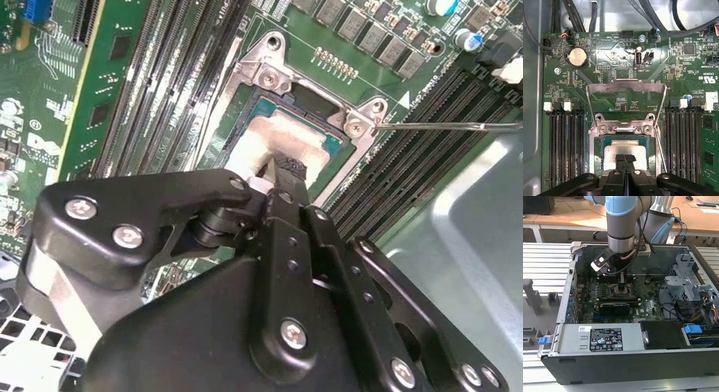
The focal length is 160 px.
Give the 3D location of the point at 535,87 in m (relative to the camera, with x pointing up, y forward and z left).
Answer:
(0.011, 0.166, 0.091)

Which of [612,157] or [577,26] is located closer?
[612,157]

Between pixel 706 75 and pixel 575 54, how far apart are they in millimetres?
145

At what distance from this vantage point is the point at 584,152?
0.17 meters

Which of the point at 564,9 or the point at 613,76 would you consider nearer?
the point at 613,76

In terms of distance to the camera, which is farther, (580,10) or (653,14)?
(580,10)

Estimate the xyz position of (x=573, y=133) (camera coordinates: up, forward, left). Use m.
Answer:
(-0.038, 0.171, 0.052)

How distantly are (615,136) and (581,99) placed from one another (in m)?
0.06

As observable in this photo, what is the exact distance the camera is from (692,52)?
0.18 meters

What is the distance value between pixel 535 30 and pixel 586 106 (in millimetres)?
96

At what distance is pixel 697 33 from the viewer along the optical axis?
18.3cm

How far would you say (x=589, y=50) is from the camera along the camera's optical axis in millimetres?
181

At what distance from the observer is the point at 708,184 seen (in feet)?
0.51

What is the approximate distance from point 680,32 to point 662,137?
4.43 inches

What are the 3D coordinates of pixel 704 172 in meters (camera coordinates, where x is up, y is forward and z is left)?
(-0.074, 0.161, -0.083)

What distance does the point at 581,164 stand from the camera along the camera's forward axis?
17.0 cm

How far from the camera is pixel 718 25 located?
0.17 metres

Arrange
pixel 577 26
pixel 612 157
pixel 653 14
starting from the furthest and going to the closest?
pixel 577 26, pixel 612 157, pixel 653 14

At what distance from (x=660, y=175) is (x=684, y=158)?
0.239 feet

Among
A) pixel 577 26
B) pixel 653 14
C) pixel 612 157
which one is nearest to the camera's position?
pixel 653 14

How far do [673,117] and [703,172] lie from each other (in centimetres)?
6.1

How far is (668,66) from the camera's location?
0.18 m

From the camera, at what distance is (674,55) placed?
181 millimetres
